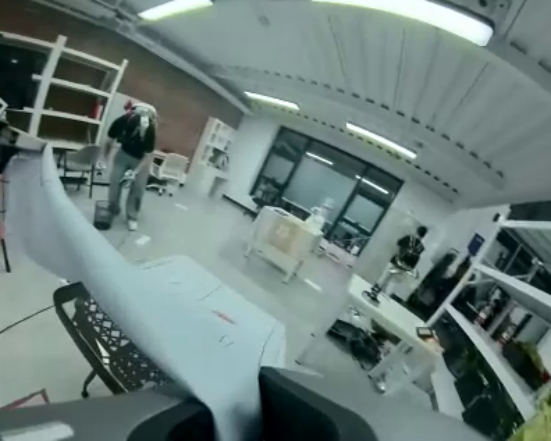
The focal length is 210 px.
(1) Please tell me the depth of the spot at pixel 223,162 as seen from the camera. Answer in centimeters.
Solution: It's about 562 centimeters away.
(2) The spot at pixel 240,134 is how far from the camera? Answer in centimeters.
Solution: I'd estimate 587 centimeters.
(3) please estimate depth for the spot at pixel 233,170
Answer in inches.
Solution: 234 inches, roughly.
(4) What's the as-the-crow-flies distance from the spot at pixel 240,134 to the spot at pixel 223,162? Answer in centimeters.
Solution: 98 centimeters or so.
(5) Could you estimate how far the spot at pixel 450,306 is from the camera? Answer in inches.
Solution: Roughly 55 inches from the viewpoint.
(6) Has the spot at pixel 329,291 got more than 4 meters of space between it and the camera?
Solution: No
